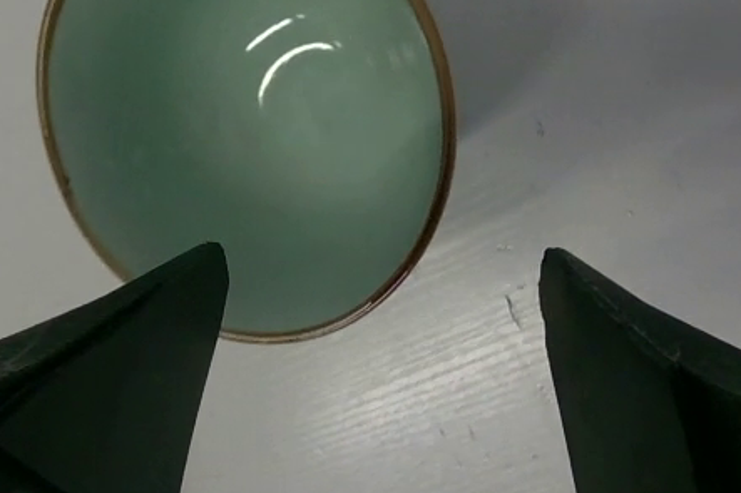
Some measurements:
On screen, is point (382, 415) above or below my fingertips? Below
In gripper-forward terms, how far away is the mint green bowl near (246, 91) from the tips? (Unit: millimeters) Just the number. 78
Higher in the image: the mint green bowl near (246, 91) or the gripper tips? The mint green bowl near (246, 91)
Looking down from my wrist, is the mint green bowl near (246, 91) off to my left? Yes
